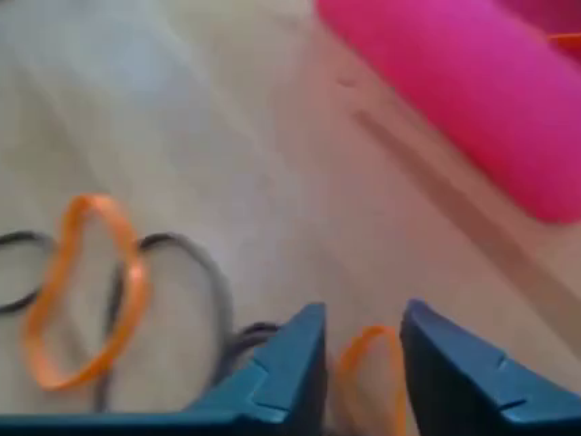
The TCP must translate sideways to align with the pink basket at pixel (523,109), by 4.9 centimetres to the right.
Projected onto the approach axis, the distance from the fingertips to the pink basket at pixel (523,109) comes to 4.5 centimetres.
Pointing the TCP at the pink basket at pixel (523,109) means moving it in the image up.
